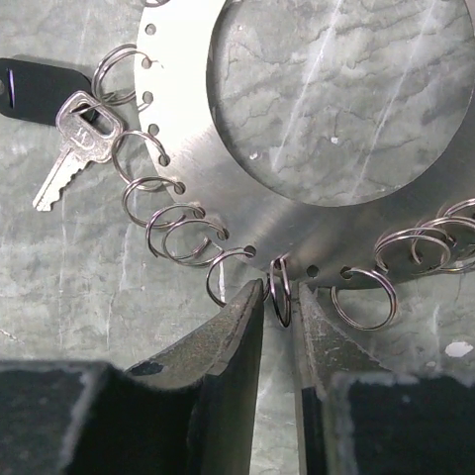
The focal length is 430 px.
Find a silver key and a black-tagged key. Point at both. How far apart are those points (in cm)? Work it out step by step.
Silver key: at (87, 143), depth ≈ 16.3 cm
Black-tagged key: at (29, 88), depth ≈ 16.1 cm
Offset in the image plane ≈ 3.0 cm
Depth offset = 16.3 − 16.1 = 0.2 cm
Straight-line distance = √(offset in the image plane² + depth offset²) = √(3.0² + 0.2²) = 3.0 cm
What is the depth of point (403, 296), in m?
0.146
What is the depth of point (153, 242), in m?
0.164
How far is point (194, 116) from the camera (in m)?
0.151
